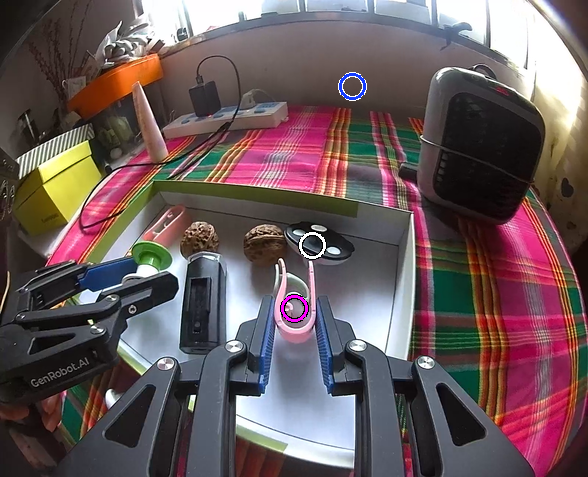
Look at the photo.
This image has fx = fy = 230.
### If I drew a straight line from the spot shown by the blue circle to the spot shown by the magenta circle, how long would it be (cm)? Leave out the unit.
46.2

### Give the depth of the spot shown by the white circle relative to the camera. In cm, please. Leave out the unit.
13.9

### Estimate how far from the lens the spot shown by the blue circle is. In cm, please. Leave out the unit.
37.2

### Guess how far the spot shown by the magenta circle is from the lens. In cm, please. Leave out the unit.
11.7

